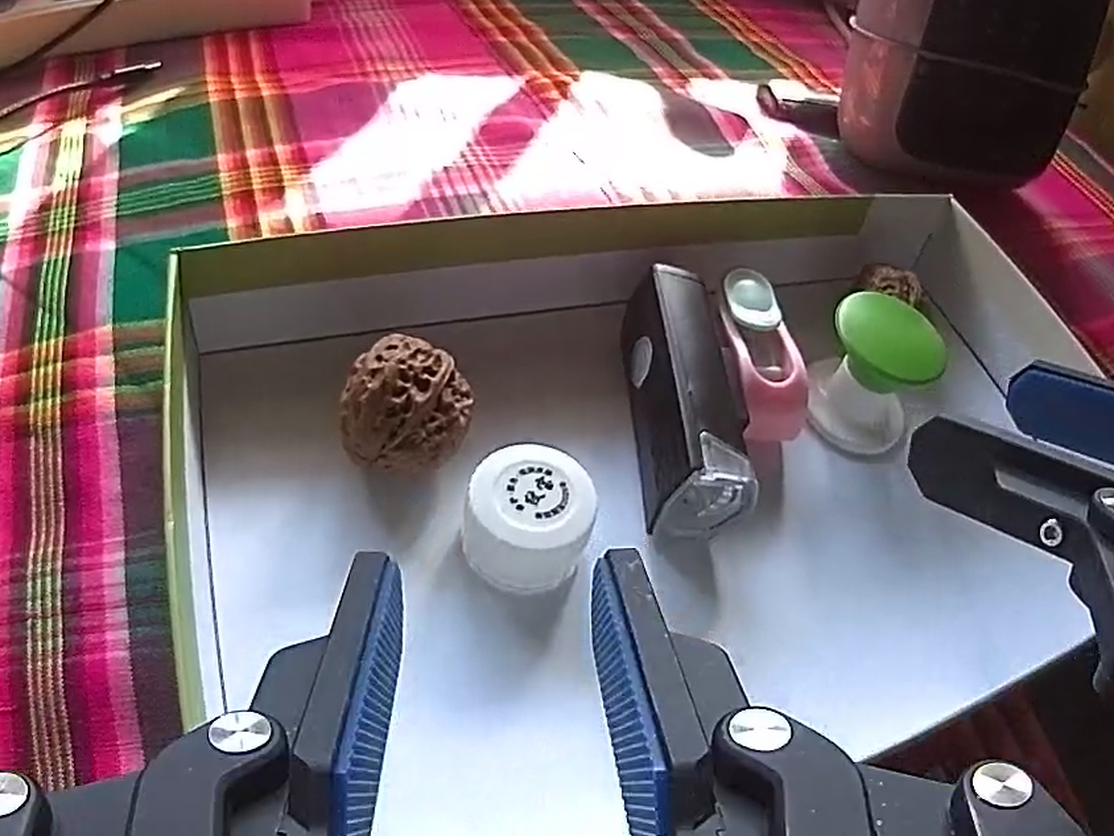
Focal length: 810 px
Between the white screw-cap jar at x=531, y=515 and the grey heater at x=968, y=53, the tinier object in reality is the white screw-cap jar.
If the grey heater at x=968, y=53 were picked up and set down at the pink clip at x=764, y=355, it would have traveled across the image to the left.
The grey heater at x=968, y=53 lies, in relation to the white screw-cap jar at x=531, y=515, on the right side of it in the image.
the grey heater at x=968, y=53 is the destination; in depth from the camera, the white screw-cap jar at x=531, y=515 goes farther
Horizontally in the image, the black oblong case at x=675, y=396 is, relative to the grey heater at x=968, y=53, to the left.
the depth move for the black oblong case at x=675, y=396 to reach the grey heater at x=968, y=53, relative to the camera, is farther
